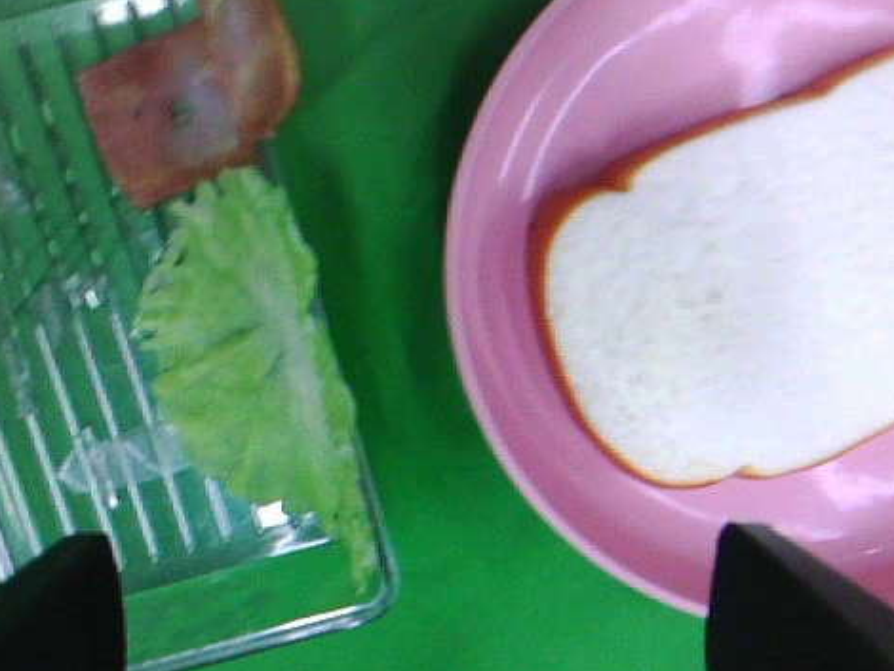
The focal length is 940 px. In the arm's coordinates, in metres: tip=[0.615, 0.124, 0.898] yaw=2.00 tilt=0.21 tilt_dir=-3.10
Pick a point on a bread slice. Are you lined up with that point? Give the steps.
Bread slice: pixel (778, 284)
Spot straight below the gripper: (359, 362)
Gap right in the image ~ 0.114 m
Gap up in the image ~ 0.027 m
Image right, in the arm's axes = (cos(yaw), sin(yaw)) = (cos(2.00), sin(2.00)) = (-0.416, 0.909)
Image up, in the arm's axes = (-sin(yaw), cos(yaw)) = (-0.909, -0.416)
Move = gap right * image right + gap up * image up = 0.114 * (-0.416, 0.909) + 0.027 * (-0.909, -0.416) = (-0.072, 0.092) m
Target = tip + move = (0.615, 0.124) + (-0.072, 0.092) = (0.543, 0.216) m
Distance to move = sqrt((-0.072)**2 + 0.092**2) = 0.117 m
Lined up (within 0.02 m)? 0.117 >= 0.02, so no
